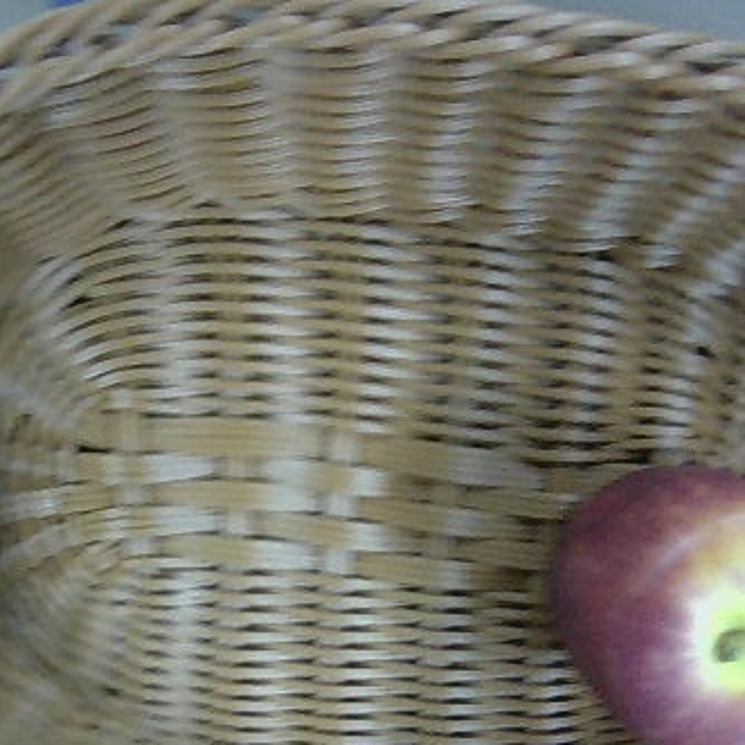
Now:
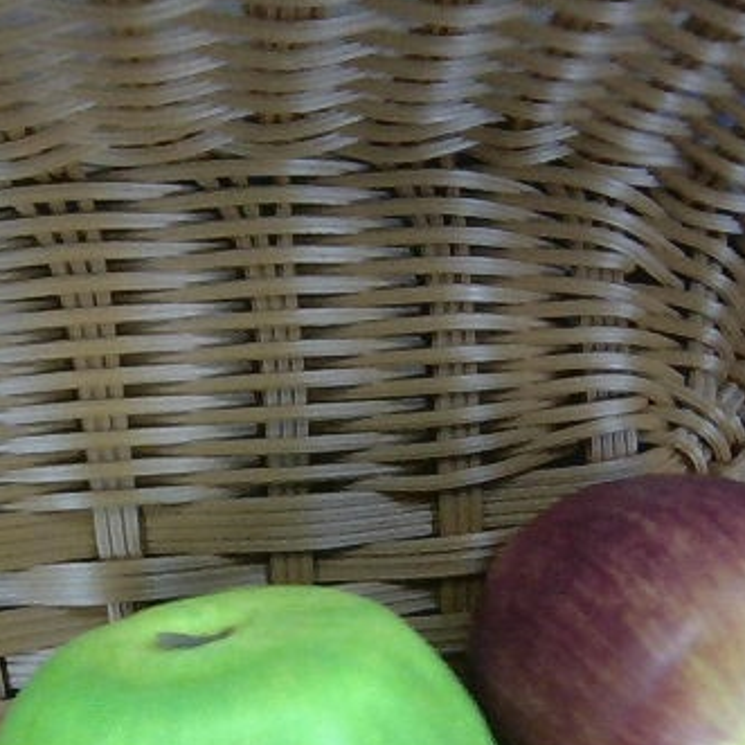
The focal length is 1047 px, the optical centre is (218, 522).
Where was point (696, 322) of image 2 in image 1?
[738, 389]
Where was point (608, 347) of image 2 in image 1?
[677, 392]
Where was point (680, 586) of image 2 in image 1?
[696, 510]
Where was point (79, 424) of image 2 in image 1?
[331, 373]
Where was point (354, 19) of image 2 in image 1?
[554, 163]
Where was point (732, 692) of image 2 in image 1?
[714, 571]
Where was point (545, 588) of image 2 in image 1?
[613, 511]
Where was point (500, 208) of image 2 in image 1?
[621, 290]
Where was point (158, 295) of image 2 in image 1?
[394, 304]
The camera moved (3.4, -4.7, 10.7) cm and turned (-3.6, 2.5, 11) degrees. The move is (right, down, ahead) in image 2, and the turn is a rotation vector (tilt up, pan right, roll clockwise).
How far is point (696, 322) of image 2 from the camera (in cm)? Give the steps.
Same point in image 1: (738, 389)
Lens distortion: small
With the camera's turn undone = (738, 389) rotated by (3.6, -2.5, -11) degrees = (648, 233)
Parallax in y = 233 - 322 = -89 px
Pixels from centre = 233 - 522 = -289 px
Depth = (focal length · move down - pixels from centre · move ahead) / parallax = (1047 · (-4.7) - (-289) · 10.7) / (-89) = (-4920.9 - (-3092.3)) / (-89) = -1828.6 / (-89) = 20.5 cm
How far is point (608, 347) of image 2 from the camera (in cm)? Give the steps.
Same point in image 1: (677, 392)
Lens distortion: small
With the camera's turn undone = (677, 392) rotated by (3.6, -2.5, -11) degrees = (590, 247)
Parallax in y = 247 - 347 = -100 px
Pixels from centre = 247 - 522 = -275 px
Depth = (focal length · move down - pixels from centre · move ahead) / parallax = (1047 · (-4.7) - (-275) · 10.7) / (-100) = (-4920.9 - (-2942.5)) / (-100) = -1978.4 / (-100) = 19.8 cm
